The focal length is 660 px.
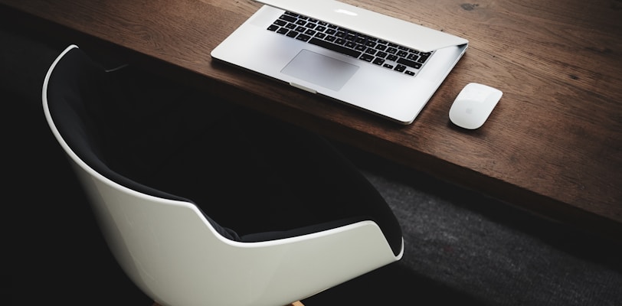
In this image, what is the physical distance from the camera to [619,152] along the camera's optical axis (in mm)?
1009

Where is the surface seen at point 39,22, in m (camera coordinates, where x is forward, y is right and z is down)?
(1.29, -0.53, -0.26)

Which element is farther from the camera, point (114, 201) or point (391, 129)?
point (391, 129)

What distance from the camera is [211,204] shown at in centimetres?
124

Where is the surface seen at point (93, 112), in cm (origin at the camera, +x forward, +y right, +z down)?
(106, -35, -6)

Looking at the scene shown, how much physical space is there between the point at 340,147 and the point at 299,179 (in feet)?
2.53

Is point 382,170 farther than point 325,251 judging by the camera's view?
Yes

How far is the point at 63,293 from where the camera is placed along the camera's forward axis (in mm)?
1665

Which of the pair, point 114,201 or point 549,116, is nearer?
point 114,201

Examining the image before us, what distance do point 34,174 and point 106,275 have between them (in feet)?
1.45

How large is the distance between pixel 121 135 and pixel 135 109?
92 mm

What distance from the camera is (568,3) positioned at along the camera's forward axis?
4.28ft

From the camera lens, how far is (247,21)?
4.10 feet

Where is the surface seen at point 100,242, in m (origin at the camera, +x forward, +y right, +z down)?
(1.77, -0.57, 0.24)

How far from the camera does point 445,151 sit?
3.31 feet

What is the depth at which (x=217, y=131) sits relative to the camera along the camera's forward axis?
1.34 m

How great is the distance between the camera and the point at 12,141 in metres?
2.00

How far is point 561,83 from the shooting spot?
1.13 metres

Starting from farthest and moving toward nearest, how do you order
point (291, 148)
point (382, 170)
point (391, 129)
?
1. point (382, 170)
2. point (291, 148)
3. point (391, 129)

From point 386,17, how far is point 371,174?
870 mm

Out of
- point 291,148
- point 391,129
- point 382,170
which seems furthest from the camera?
point 382,170

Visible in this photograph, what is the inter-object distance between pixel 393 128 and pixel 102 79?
49 centimetres

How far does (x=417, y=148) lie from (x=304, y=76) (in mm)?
239
